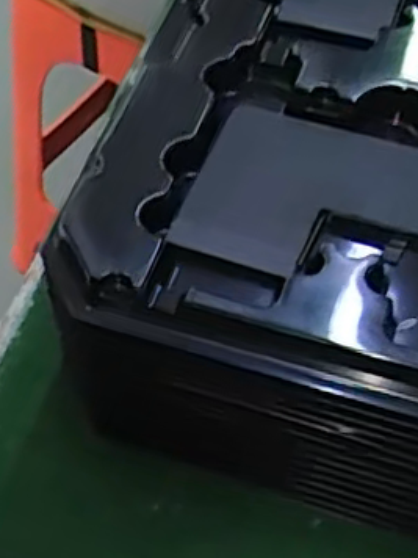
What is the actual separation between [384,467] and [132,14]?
66.2 cm

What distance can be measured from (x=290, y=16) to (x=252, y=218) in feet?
0.284

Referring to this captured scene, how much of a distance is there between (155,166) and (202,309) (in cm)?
4.7

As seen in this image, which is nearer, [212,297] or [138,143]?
[212,297]

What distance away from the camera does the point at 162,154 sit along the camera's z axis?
0.257 meters

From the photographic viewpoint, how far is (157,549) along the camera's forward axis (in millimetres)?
267

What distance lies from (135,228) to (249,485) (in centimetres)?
9.4

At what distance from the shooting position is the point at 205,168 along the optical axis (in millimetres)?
265

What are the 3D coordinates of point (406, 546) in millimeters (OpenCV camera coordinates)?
(60, 81, 273)

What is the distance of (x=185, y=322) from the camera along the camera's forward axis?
0.232 meters

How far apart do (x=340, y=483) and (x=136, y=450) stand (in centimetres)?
6.6

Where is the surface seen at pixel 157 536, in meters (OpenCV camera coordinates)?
(-0.016, 0.079, 0.270)

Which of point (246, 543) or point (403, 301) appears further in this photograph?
point (246, 543)

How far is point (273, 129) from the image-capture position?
274 mm

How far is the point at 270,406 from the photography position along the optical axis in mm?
248

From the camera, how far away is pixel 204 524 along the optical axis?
0.274 metres

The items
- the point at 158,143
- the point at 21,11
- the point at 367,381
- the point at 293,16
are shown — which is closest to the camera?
the point at 367,381

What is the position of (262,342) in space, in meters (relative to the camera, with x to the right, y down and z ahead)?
(0.013, 0.016, 0.229)

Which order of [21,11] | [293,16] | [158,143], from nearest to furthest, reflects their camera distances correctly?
[158,143], [293,16], [21,11]

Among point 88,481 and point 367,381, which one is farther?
point 88,481

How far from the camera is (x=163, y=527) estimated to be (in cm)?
27.2

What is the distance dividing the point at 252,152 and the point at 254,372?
0.068m

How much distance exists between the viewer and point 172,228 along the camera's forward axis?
9.86 inches
